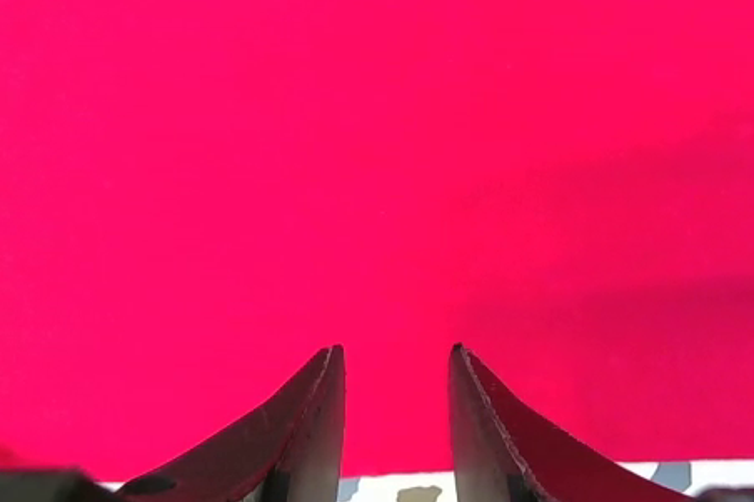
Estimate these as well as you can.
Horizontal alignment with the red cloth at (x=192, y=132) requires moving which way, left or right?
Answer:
Left
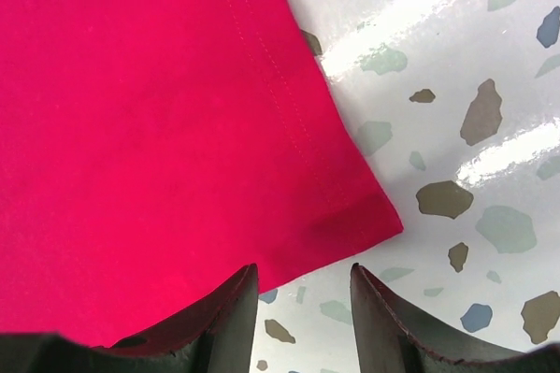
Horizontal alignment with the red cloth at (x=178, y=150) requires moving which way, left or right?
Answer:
Left
